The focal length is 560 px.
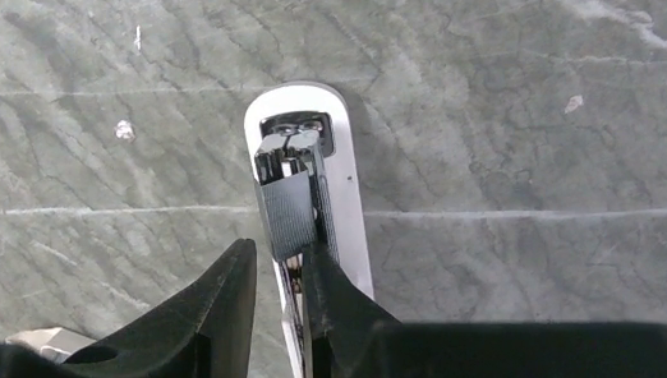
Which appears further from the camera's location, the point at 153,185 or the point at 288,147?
the point at 153,185

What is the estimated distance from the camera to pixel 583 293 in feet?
0.586

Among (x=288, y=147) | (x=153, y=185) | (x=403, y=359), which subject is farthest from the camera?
(x=153, y=185)

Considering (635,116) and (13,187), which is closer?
(635,116)

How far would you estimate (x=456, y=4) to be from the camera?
0.146 m

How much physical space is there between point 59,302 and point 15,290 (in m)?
0.017

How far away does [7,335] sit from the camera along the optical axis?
0.687ft

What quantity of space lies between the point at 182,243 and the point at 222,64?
0.063m

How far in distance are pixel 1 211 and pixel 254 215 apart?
0.090 m

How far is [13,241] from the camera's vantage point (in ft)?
0.625

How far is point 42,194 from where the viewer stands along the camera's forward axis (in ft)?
0.594

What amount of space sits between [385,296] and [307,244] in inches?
2.15

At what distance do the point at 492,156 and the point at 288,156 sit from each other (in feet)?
0.196

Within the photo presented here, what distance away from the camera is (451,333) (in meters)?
0.035

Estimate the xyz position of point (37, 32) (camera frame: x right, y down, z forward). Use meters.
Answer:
(-0.088, -0.046, 0.158)

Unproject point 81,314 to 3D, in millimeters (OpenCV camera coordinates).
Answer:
(-94, 47, 202)

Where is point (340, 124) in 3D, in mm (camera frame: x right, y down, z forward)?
(2, -19, 161)

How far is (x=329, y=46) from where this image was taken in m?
0.153

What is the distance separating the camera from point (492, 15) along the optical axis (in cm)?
14.6

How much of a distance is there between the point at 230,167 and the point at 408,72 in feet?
0.200

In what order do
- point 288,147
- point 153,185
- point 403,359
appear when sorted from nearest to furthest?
1. point 403,359
2. point 288,147
3. point 153,185

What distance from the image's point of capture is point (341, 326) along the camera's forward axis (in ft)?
0.284

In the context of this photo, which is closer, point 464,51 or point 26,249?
point 464,51
